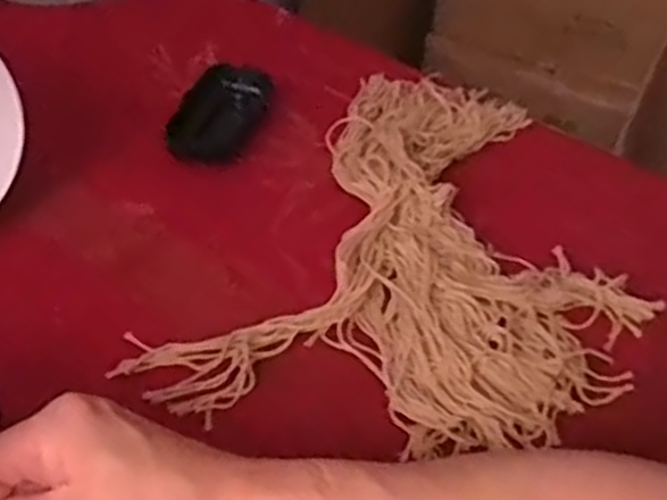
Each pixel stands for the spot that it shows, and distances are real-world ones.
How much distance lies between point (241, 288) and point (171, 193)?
99 millimetres

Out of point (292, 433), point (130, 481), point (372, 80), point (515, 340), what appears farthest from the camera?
point (372, 80)

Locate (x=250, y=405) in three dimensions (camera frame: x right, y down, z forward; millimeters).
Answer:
(-44, 82, 437)

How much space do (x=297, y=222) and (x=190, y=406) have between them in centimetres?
17.1

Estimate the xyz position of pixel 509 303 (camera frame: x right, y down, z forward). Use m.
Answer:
(0.104, 0.032, 0.492)

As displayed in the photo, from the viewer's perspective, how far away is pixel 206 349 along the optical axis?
46.4 centimetres

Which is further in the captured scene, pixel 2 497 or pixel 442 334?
pixel 442 334

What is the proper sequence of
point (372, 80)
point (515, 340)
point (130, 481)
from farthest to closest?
point (372, 80) → point (515, 340) → point (130, 481)

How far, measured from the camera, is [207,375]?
452 millimetres

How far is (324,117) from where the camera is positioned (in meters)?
0.65

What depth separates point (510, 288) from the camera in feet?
1.62

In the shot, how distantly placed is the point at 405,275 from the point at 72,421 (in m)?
0.23

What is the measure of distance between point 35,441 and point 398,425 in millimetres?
188

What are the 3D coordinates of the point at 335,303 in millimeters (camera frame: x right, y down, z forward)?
(1, 32, 487)

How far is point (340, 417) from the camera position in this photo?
1.434 ft

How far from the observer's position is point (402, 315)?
48.0cm

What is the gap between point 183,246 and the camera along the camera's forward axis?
0.54 m

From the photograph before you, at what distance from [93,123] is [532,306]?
1.163 feet

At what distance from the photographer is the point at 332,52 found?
0.73m

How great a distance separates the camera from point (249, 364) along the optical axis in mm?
450

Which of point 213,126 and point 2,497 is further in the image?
point 213,126

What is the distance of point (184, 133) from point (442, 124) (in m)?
0.19

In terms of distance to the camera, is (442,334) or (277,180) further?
(277,180)
